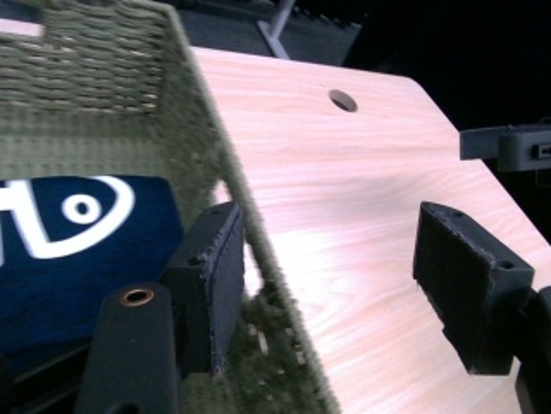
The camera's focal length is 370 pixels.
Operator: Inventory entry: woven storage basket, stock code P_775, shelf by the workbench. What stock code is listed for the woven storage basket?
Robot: P_775
Operator: In this picture, how far from the camera is the folded dark cloth @ (x=37, y=259) in inches? Round it. Number only.
Robot: 8
Operator: What distance is the point at (x=522, y=235) from the camera at in inches? Round it. Number only.
Robot: 21
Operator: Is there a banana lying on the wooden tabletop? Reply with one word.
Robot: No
Operator: Give the depth of the point at (x=328, y=357) relative to the camera. Use inches. Round it. Number only.
Robot: 12
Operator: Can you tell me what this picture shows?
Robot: A robot gripper's black fingers reach over a light wood table, with one finger over a greenish woven basket holding a dark blue item with a white design.
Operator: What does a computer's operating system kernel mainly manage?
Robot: Hardware resources and running programs
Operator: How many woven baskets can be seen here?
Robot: There is one woven basket.
